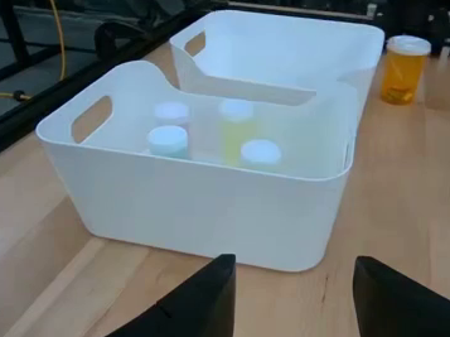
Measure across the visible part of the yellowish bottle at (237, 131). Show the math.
Real span ≈ 2.9 cm
Endpoints: (221, 133), (258, 130)
Apparent span = √((258 − 221)² + (133 − 130)²) = 37 px
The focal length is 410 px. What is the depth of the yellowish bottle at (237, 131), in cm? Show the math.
Distance from the camera = focal length × real span ÷ apparent span = 410 × 2.9 ÷ 37 = 32.1 cm
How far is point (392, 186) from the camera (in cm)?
34.8
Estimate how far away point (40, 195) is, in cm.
32.5
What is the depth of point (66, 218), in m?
0.303
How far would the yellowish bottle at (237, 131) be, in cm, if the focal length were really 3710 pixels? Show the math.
Distance from the camera = focal length × real span ÷ apparent span = 3710 × 2.9 ÷ 37 = 290.8 cm
